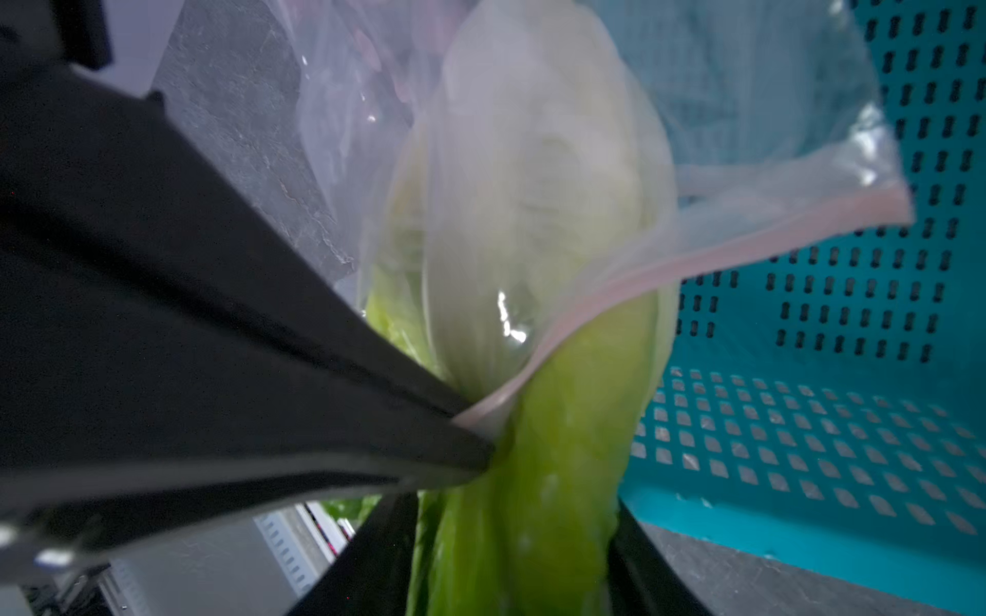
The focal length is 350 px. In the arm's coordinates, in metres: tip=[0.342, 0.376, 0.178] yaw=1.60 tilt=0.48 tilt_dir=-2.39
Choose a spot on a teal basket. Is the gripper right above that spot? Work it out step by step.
Teal basket: at (809, 447)
Going straight down, the gripper lands at: (497, 496)
Offset right in the picture ≈ 0.113 m
Offset up in the picture ≈ -0.017 m, ignoring height (the point only appears above the landing spot because of the viewpoint)
Picture right, in the arm's axes = (cos(yaw), sin(yaw)) = (cos(1.60), sin(1.60)) = (-0.029, 1.000)
Picture up, in the arm's axes = (-sin(yaw), cos(yaw)) = (-1.000, -0.029)
Move = offset right * picture right + offset up * picture up = 0.113 * (-0.029, 1.000) + (-0.017) * (-1.000, -0.029) = (0.014, 0.113) m
New position = tip + move = (0.342, 0.376) + (0.014, 0.113) = (0.356, 0.489) m
Length of the move = sqrt(0.014^2 + 0.113^2) = 0.114 m
Lined up (within 0.02 m)? 0.114 >= 0.02, so no
